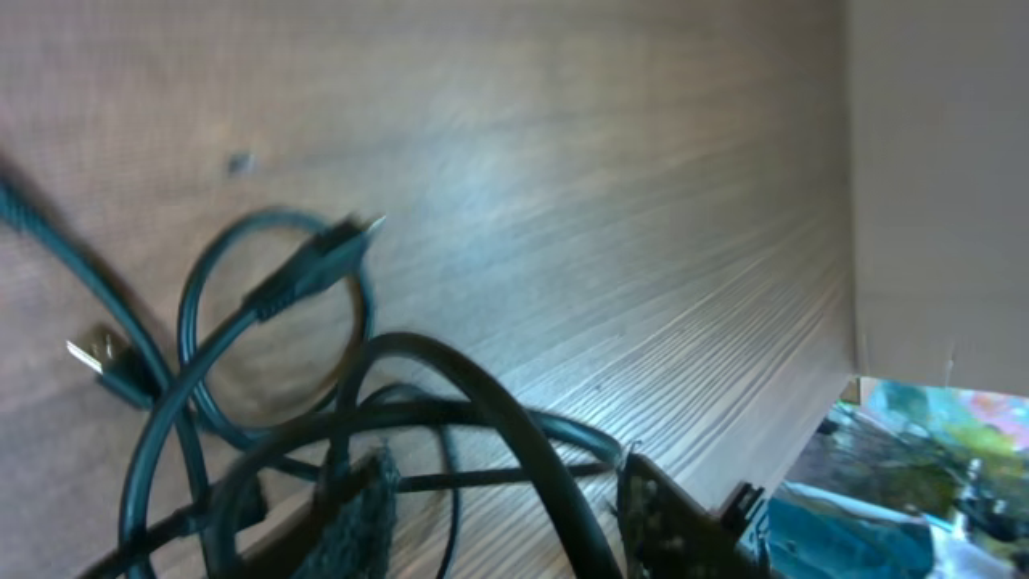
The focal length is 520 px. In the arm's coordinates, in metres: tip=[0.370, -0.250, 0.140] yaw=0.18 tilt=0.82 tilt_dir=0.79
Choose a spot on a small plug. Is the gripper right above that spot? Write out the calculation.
Small plug: pixel (102, 348)
Where the gripper would land: (510, 475)
Gap right in the image: about -0.052 m
Gap up in the image: about 0.010 m
Image right, in the arm's axes = (cos(yaw), sin(yaw)) = (cos(0.18), sin(0.18)) = (0.984, 0.179)
Image up, in the arm's axes = (-sin(yaw), cos(yaw)) = (-0.179, 0.984)
Move = gap right * image right + gap up * image up = -0.052 * (0.984, 0.179) + 0.010 * (-0.179, 0.984) = (-0.053, 0.001) m
Target = tip + move = (0.370, -0.250) + (-0.053, 0.001) = (0.317, -0.249) m
Distance to move = sqrt((-0.053)^2 + 0.001^2) = 0.053 m
Lined up (within 0.02 m)? 0.053 >= 0.02, so no
